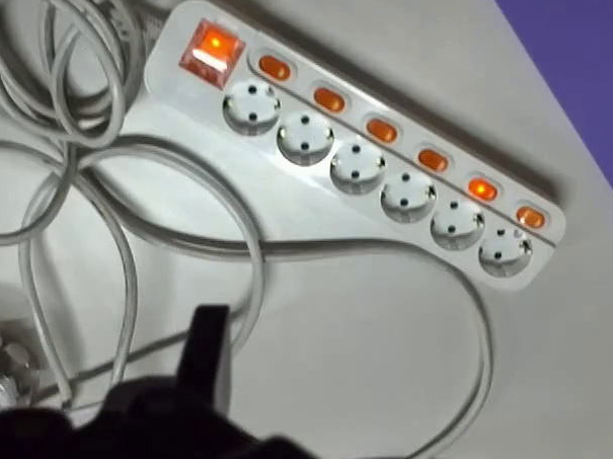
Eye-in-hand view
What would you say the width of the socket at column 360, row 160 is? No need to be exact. about 4 cm
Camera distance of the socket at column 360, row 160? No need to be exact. about 53 cm
